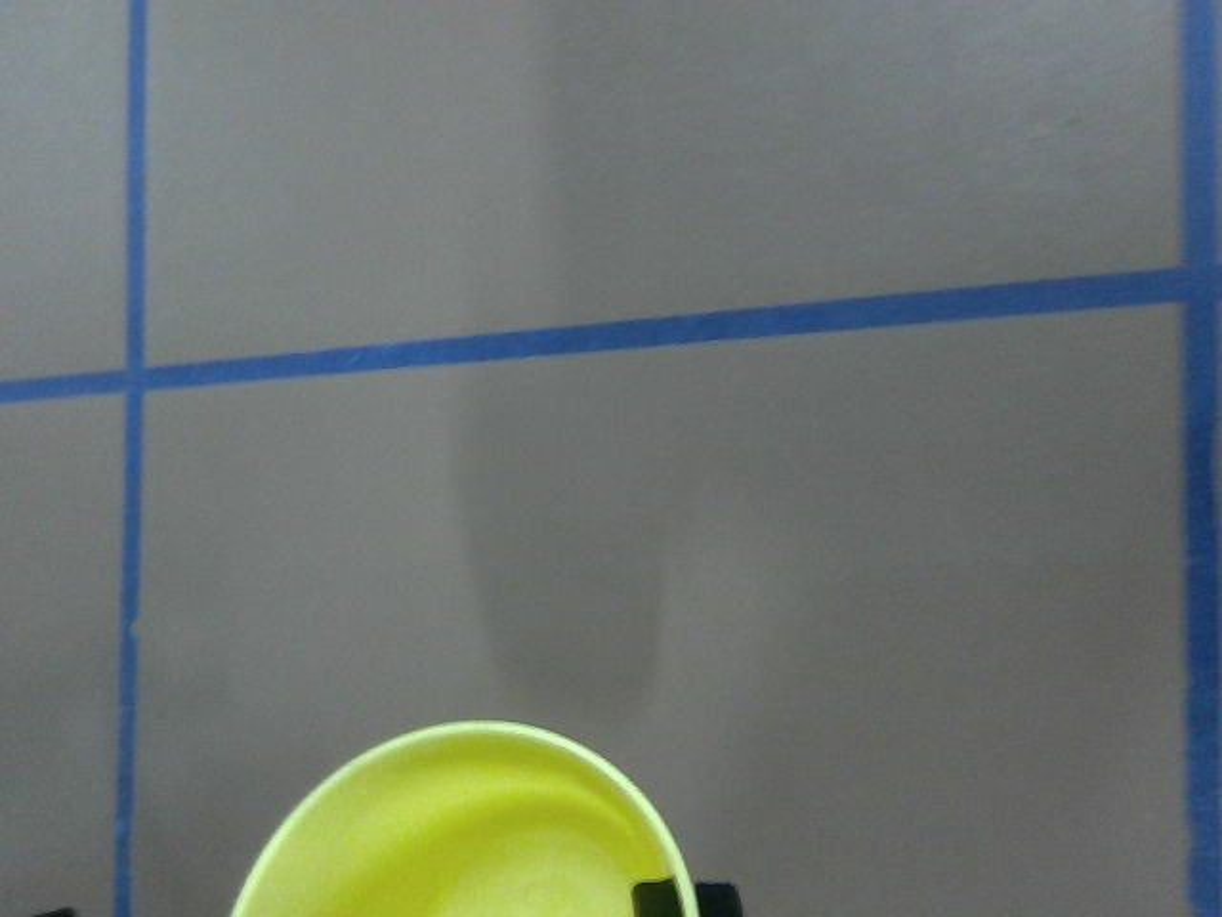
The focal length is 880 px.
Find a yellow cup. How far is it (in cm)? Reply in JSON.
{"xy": [461, 820], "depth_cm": 19.3}
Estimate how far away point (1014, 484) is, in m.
0.27
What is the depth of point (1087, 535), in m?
0.26
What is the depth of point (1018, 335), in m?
0.27
